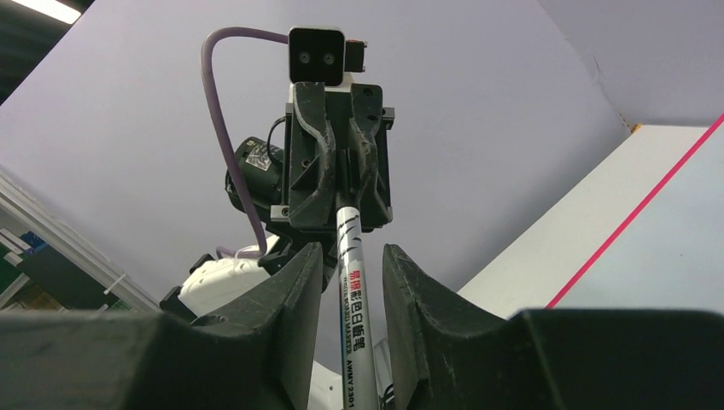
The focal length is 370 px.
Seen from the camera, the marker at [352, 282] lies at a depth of 134 millimeters.
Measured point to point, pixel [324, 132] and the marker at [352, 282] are 95 millimeters apart.
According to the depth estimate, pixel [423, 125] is 787 millimeters from the camera.
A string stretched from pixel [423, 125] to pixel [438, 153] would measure 68 millimeters.
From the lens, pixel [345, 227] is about 156 millimeters away.
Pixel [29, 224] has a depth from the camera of 735 millimeters.
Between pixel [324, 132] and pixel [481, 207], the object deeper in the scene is pixel [481, 207].
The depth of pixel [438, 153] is 804 millimeters.
